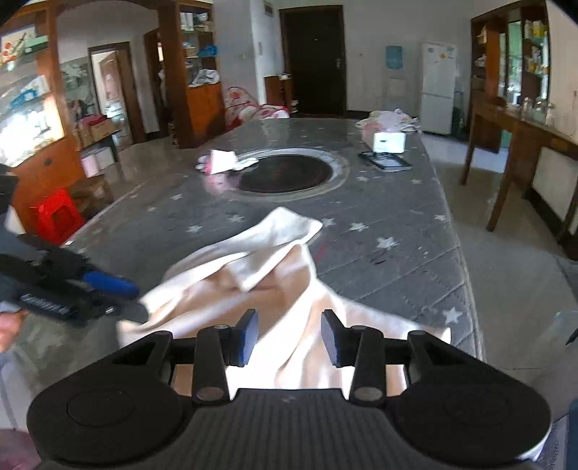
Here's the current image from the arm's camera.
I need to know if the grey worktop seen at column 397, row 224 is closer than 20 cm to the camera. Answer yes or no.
No
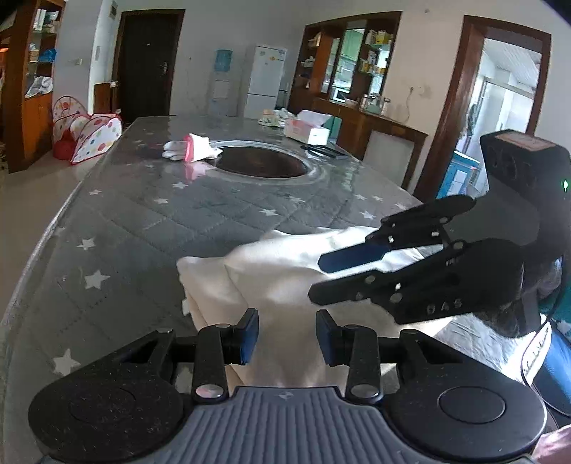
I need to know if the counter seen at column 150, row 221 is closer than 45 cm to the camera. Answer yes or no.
Yes
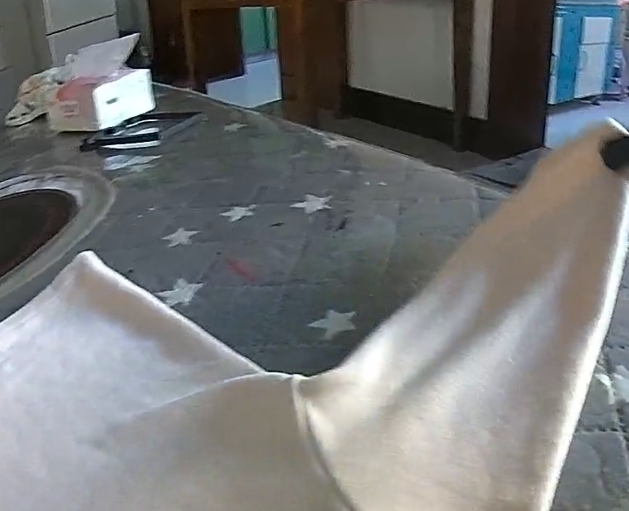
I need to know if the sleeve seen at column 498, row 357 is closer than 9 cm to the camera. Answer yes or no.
No
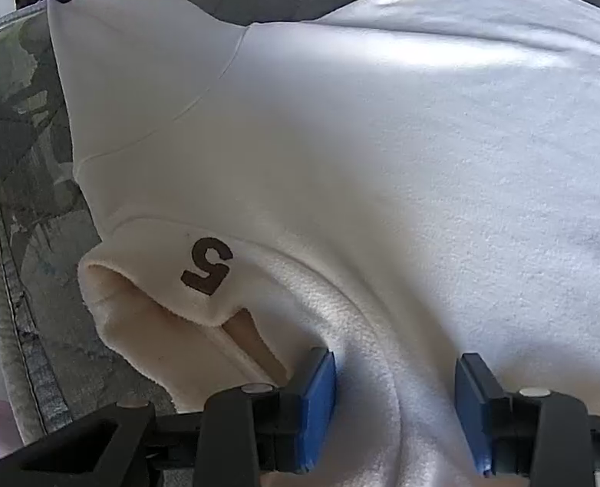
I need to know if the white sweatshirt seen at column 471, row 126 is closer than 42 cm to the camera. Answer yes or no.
Yes
